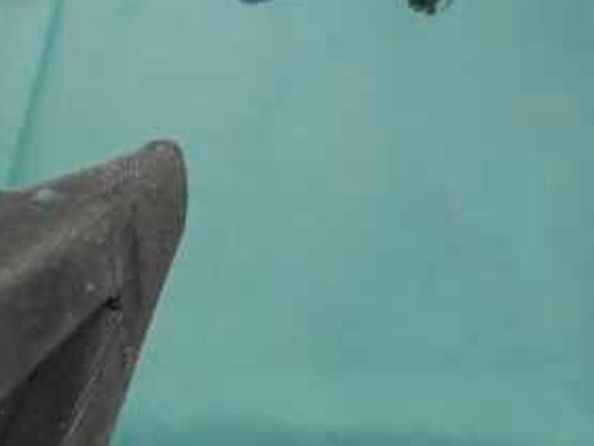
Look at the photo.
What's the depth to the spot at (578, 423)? roughly 47 cm
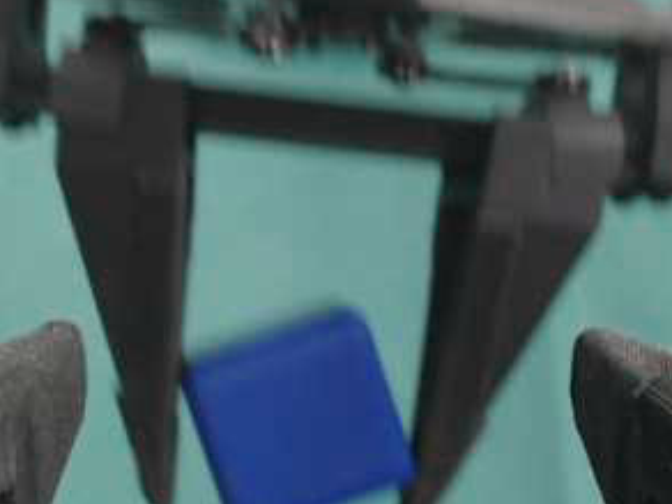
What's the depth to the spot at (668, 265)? roughly 57 cm
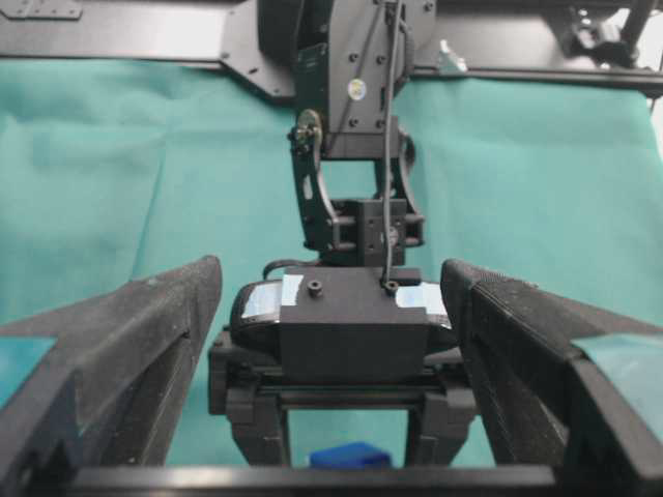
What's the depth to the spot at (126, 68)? roughly 65 cm
